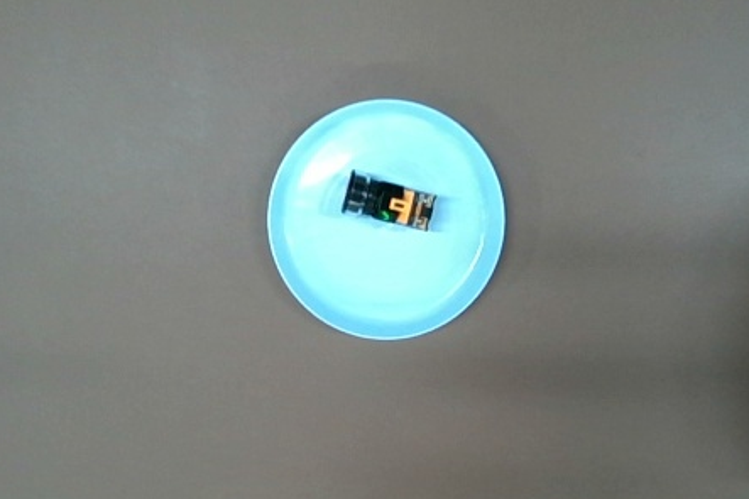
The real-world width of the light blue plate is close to 18.6 cm.
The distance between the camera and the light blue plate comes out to 53.3 cm.
